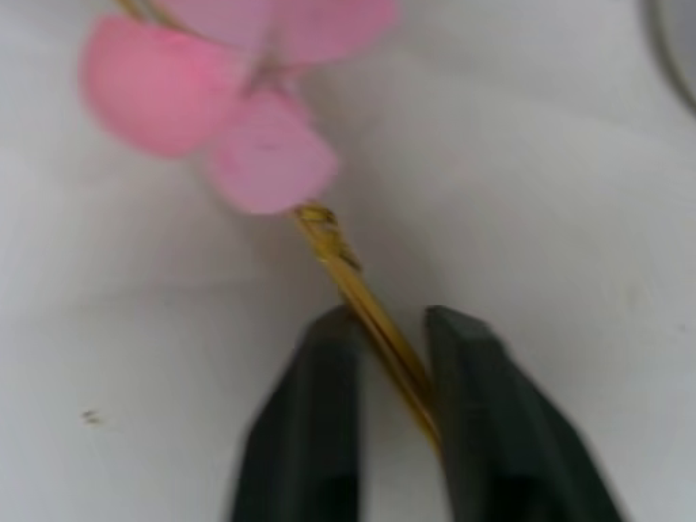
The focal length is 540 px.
Distance from camera to the surface at (x=482, y=350): does it exceed 0.04m? Reply YES or NO. YES.
Of the surface at (x=539, y=392) and the surface at (x=517, y=103), which is a longer way from the camera? The surface at (x=517, y=103).
Give the depth of the surface at (x=29, y=64) relative to the camera. 0.090m.
So how far away from us is the surface at (x=377, y=252) in this picture? 0.097m.
